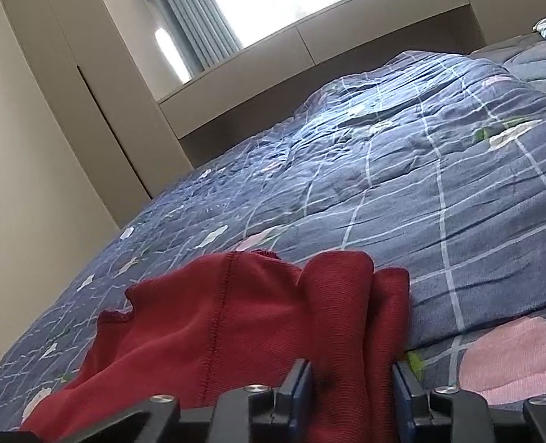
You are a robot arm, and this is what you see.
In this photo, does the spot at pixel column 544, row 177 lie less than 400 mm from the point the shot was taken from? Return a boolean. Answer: true
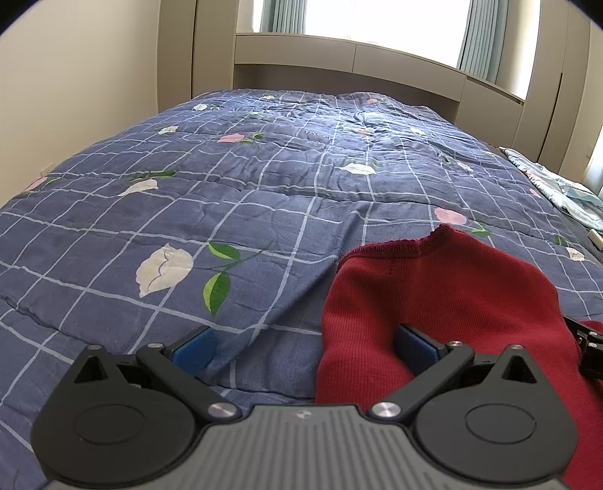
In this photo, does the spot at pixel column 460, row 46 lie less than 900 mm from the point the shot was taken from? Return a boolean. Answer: false
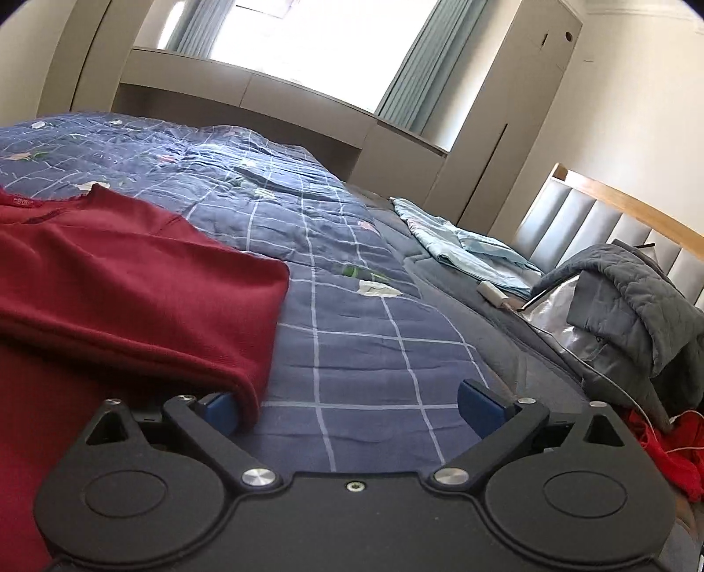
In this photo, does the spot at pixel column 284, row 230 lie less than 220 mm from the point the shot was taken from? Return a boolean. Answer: false
